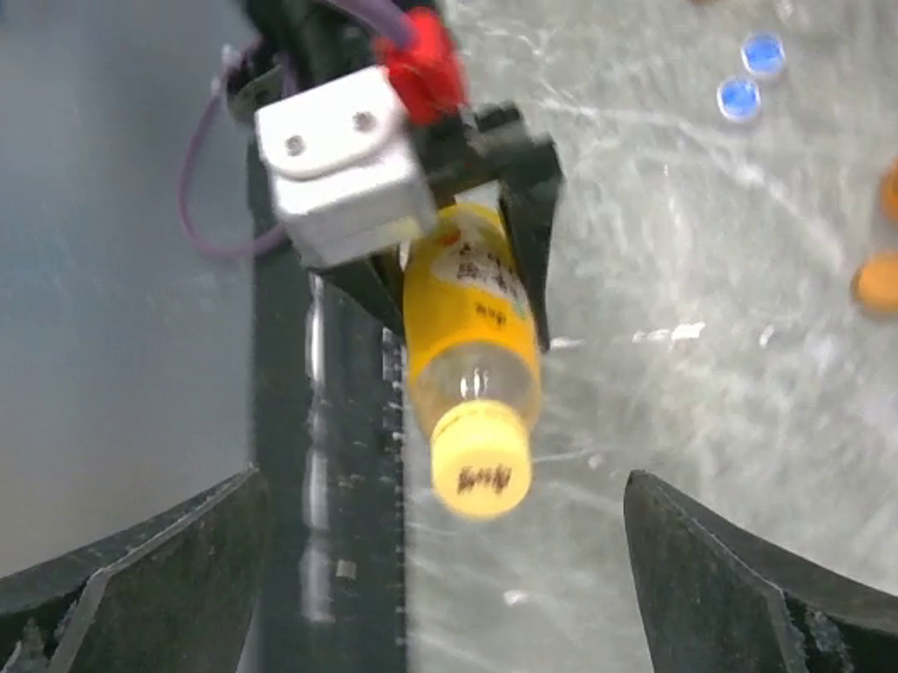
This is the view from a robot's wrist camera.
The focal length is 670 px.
Input: Please report the left/right offset of the small round yellow screw cap at x=888, y=283 from the gripper. I need it in centimetres.
Output: right 27.7 cm
Input: Please report the left/right offset of the yellow bottle at x=470, y=331 from the gripper. I need it in centimetres.
Output: right 0.5 cm
Input: how much further does the gripper need to advance to be level with the yellow bottle at x=470, y=331
I need it in centimetres.
Output: 8.9 cm
